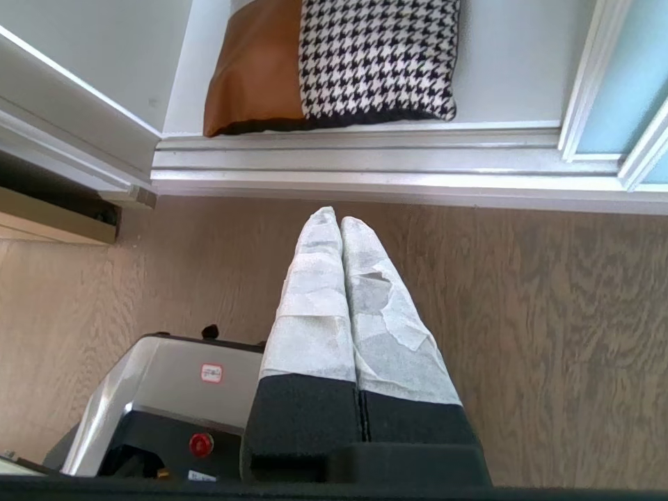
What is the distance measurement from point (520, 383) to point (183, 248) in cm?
67.1

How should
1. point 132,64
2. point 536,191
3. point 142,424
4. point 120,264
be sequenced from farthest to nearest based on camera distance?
1. point 120,264
2. point 132,64
3. point 536,191
4. point 142,424

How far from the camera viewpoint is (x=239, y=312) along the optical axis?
85.2 cm

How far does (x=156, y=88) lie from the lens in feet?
2.88

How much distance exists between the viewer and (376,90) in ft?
2.14

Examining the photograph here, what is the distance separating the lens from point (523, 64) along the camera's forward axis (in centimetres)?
68.9

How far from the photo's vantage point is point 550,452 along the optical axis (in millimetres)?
659

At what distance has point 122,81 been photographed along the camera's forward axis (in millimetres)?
801

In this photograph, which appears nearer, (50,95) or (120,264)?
(50,95)

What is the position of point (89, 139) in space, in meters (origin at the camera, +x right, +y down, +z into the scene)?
(-0.442, -0.201, 0.771)

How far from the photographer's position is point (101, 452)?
594 mm

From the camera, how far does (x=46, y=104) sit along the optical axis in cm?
69.0

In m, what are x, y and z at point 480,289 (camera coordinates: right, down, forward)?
(0.229, 0.062, 0.728)

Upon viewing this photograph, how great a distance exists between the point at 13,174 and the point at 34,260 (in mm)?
344

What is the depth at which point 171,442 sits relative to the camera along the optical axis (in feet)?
1.86

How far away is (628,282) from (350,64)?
0.51 m

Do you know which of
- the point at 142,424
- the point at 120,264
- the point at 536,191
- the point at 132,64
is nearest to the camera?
the point at 142,424

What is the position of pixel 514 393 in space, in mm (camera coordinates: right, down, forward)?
(266, 212, 686)

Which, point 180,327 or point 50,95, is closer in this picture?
point 50,95

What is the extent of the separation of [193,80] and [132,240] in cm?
37.2

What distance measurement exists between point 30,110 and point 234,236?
40.8cm

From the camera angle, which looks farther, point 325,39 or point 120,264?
point 120,264

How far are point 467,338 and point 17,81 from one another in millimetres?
804
